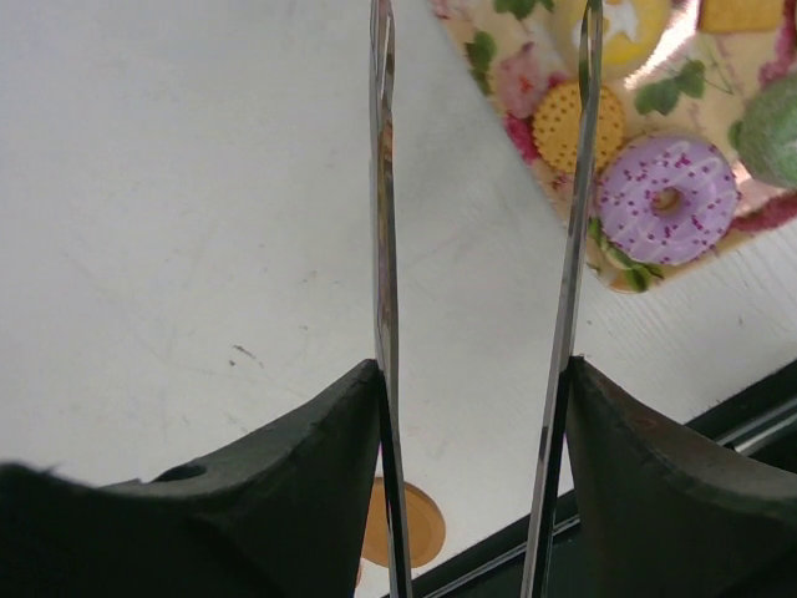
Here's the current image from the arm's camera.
Prompt: With columns numbered from the left edge, is the column shift that would bring the pink donut to the centre positive or negative?
Response: negative

Prompt: If a grasp were aimed at the exact centre of this view, on which side of the gripper would the pink donut be, left or right?
Response: right

